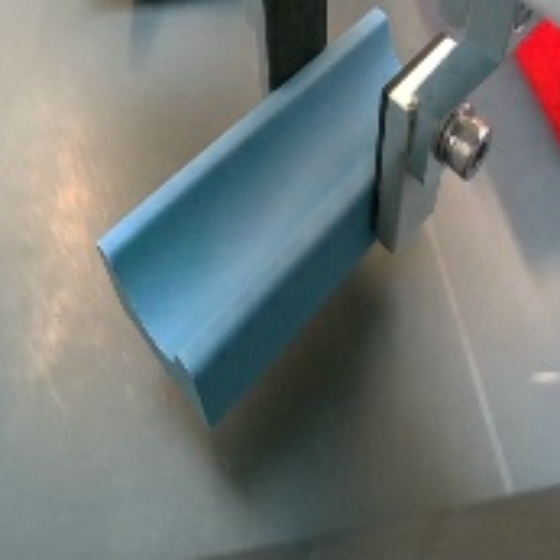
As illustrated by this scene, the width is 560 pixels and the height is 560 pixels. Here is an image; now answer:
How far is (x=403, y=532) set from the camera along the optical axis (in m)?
0.12

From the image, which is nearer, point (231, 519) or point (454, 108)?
point (454, 108)

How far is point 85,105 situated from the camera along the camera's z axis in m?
0.22

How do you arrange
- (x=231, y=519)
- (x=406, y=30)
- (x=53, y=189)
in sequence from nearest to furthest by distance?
(x=231, y=519) → (x=53, y=189) → (x=406, y=30)

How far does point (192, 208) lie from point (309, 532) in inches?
2.82

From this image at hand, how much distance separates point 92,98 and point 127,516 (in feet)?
0.46

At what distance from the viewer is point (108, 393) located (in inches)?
6.27

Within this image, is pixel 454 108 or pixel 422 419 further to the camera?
pixel 422 419

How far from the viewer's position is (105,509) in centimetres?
14.3

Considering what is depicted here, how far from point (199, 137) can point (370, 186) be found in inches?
3.67

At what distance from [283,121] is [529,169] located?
10.4cm

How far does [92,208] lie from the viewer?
19.5cm

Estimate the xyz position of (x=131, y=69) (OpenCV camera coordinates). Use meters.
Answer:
(-0.067, -0.072, 0.232)

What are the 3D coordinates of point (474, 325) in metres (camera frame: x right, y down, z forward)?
(0.063, 0.011, 0.160)

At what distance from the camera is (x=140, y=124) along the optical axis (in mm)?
214

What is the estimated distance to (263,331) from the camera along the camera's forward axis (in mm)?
130

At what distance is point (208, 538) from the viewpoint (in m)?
0.14

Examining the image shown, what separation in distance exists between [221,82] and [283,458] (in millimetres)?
132

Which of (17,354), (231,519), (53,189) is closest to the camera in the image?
(231,519)

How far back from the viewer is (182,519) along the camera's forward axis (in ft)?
0.46

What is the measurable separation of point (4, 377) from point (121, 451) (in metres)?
0.04

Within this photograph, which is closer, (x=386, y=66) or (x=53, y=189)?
(x=386, y=66)

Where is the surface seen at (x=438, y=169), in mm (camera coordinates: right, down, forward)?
(42, -22, 129)
